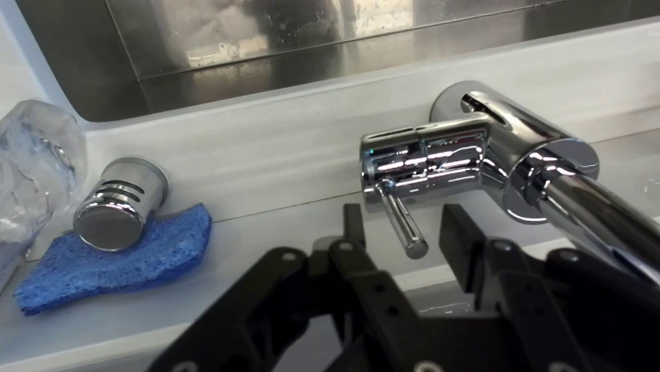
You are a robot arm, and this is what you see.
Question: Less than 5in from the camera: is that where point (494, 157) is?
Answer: No

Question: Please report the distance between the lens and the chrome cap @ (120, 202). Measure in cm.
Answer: Roughly 22.9cm

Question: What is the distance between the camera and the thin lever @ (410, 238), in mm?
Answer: Roughly 168mm

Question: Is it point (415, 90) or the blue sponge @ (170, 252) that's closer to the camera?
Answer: The blue sponge @ (170, 252)

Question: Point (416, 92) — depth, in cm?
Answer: Roughly 27.9cm

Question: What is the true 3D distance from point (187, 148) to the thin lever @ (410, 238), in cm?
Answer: Roughly 18.1cm

